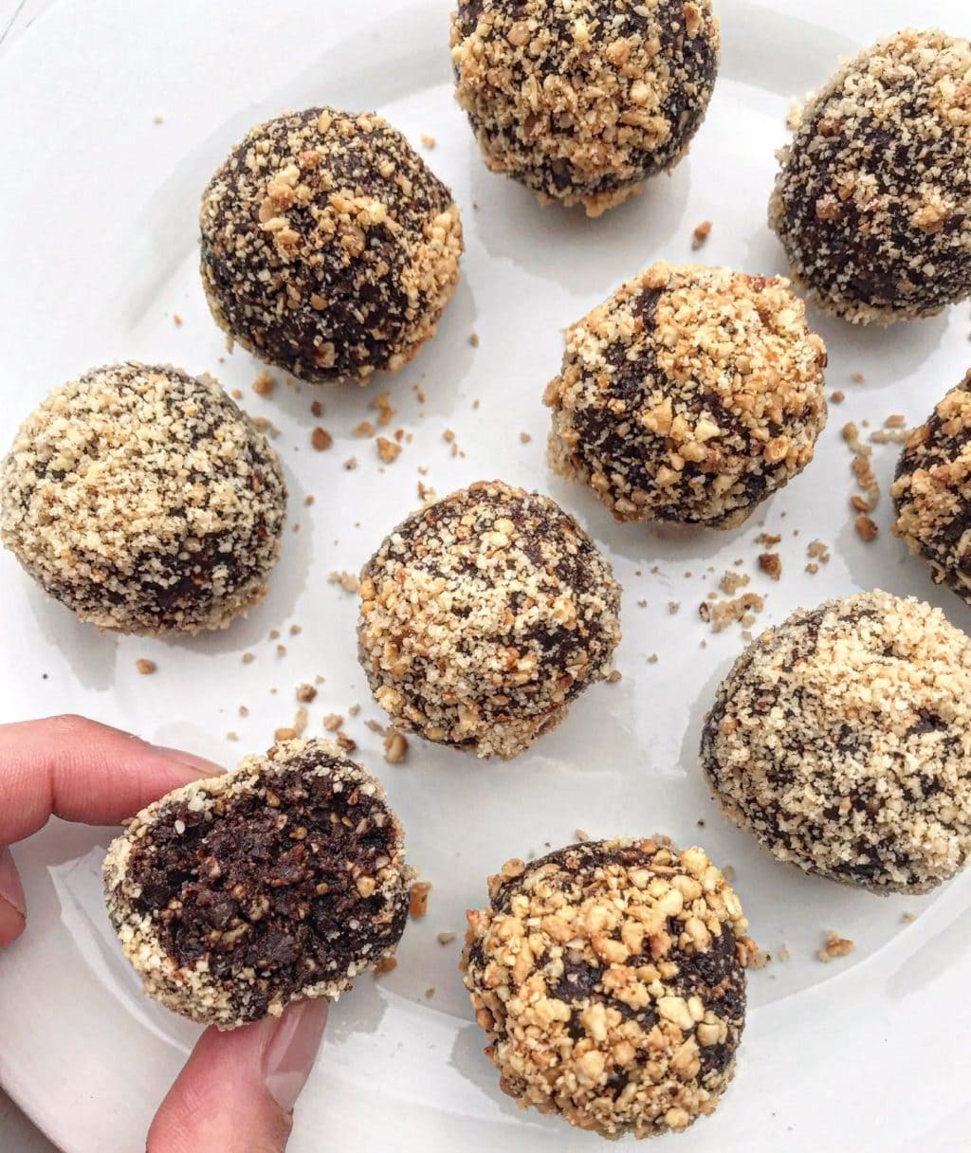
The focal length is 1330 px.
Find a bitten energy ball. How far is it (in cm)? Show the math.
Location: (260, 886)
Edges: (126, 950), (395, 818)
Apparent span = √((395 − 126)² + (950 − 818)²) = 300 px
Physical span ≈ 3.5 cm
Depth = focal length × physical span / apparent span = 1330 × 3.5 / 300 = 15.5 cm
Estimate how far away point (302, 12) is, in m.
0.186
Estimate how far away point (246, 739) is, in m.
0.184
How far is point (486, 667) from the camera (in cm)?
15.4
